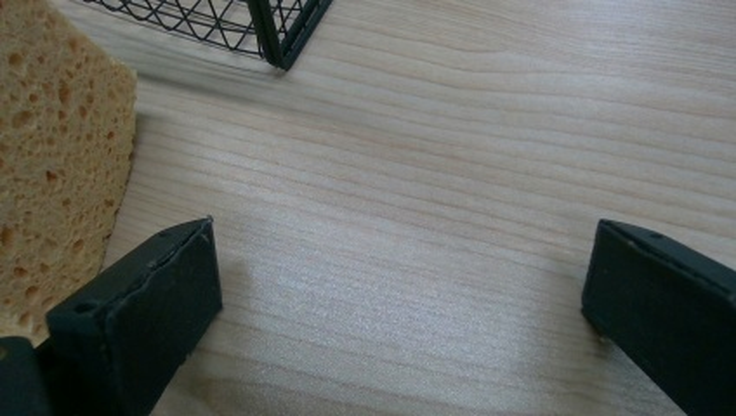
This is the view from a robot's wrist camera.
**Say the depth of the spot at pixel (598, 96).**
Around 12.7 cm.

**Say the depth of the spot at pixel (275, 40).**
Around 11.9 cm.

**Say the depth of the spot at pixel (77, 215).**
Around 9.4 cm.

